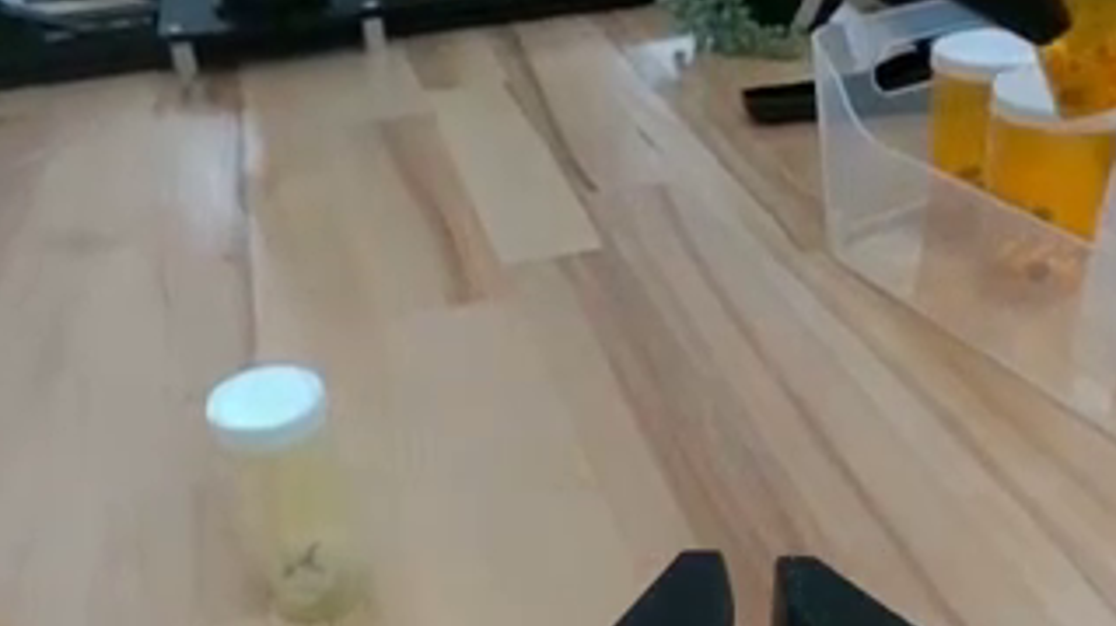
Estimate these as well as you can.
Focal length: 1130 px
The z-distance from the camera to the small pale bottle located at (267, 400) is 10.5 inches.
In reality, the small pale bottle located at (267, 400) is 1.0 inches wide.
